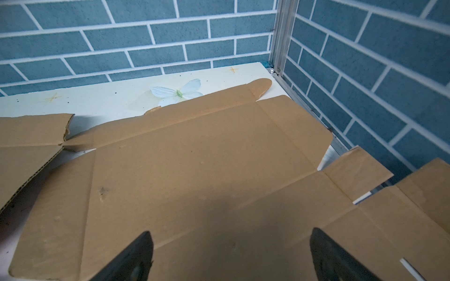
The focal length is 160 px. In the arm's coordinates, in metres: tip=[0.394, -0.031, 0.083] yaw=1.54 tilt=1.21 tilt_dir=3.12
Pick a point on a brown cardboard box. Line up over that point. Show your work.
Brown cardboard box: pixel (202, 172)
Spot straight below the gripper: (229, 261)
Error right in the picture ≈ -0.035 m
Error up in the picture ≈ 0.090 m
Picture right, in the arm's axes = (cos(yaw), sin(yaw)) = (cos(1.54), sin(1.54)) = (0.031, 1.000)
Picture up, in the arm's axes = (-sin(yaw), cos(yaw)) = (-1.000, 0.031)
Move = error right * picture right + error up * picture up = -0.035 * (0.031, 1.000) + 0.090 * (-1.000, 0.031) = (-0.091, -0.032) m
New position = tip + move = (0.394, -0.031) + (-0.091, -0.032) = (0.303, -0.063) m
Distance to move = sqrt((-0.091)^2 + (-0.032)^2) = 0.096 m
Already lined up (within 0.02 m)? 0.096 >= 0.02, so no
